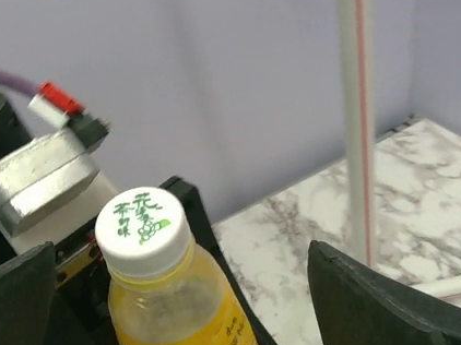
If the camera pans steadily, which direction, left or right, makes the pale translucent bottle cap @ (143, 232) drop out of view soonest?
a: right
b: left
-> a
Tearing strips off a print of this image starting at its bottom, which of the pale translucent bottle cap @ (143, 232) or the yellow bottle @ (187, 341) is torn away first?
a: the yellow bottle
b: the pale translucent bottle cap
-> a
